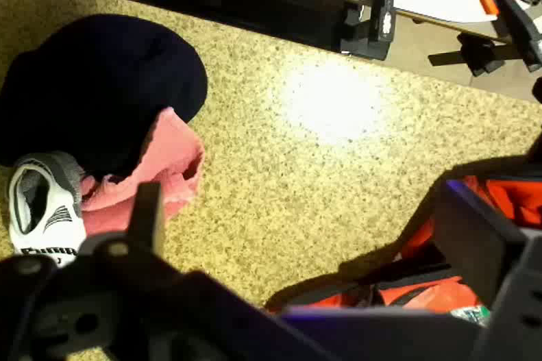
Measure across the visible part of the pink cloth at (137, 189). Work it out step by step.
Actual size ≈ 14.6 cm
Edge pixels: (87, 233), (198, 137)
Size in pixels = sqrt((198 - 87)^2 + (233 - 137)^2) = 147 px
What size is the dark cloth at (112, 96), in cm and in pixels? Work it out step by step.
Actual size ≈ 18.7 cm
Edge pixels: (4, 83), (200, 107)
Size in pixels = sqrt((200 - 4)^2 + (107 - 83)^2) = 197 px
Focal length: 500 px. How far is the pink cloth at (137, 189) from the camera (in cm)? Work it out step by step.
Distance = focal length * actual size / size in pixels = 500 * 14.6 / 147 = 49.7 cm
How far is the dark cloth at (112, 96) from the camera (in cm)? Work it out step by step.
Distance = focal length * actual size / size in pixels = 500 * 18.7 / 197 = 47.5 cm
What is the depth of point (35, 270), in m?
0.105
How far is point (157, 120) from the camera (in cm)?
44.1
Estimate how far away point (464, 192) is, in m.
0.147
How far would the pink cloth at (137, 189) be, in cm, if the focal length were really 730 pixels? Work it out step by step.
Distance = focal length * actual size / size in pixels = 730 * 14.6 / 147 = 72.5 cm
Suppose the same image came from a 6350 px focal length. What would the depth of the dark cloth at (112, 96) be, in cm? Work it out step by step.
Distance = focal length * actual size / size in pixels = 6350 * 18.7 / 197 = 602.8 cm
